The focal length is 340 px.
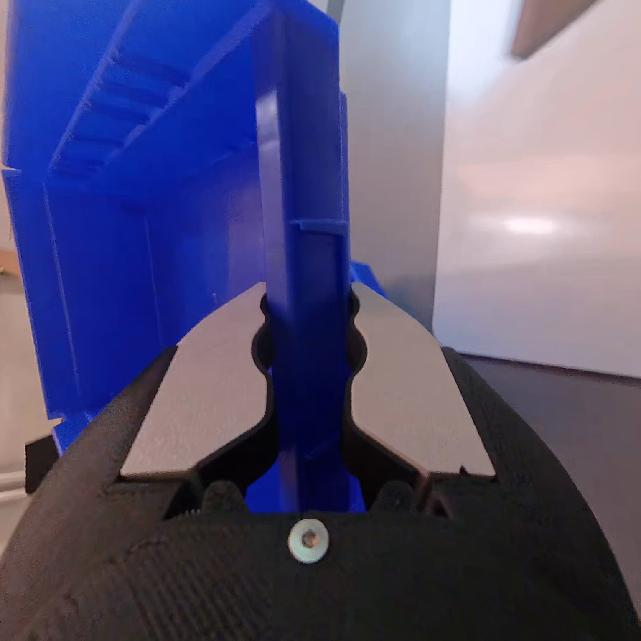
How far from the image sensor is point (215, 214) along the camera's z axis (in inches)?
8.42

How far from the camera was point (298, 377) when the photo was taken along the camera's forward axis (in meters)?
0.111

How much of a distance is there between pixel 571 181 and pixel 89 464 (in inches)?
10.65

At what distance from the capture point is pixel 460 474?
65 mm

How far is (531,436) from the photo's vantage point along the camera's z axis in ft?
0.236

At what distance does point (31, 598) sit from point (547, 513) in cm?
8.0

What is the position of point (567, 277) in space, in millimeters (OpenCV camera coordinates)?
(151, -27, 210)

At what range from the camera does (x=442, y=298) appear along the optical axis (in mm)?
284

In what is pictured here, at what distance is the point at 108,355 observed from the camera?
0.301 m

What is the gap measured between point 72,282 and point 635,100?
0.404 m

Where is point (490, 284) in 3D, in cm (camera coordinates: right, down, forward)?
(12.4, -2.7, 25.0)

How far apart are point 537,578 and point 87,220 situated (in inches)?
13.69

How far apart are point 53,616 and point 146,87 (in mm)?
166

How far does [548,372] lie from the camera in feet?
0.716

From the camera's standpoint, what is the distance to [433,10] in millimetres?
301

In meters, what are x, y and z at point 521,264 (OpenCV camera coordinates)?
(0.136, -0.039, 0.232)

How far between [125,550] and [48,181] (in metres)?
0.314

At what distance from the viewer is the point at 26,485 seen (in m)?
1.544
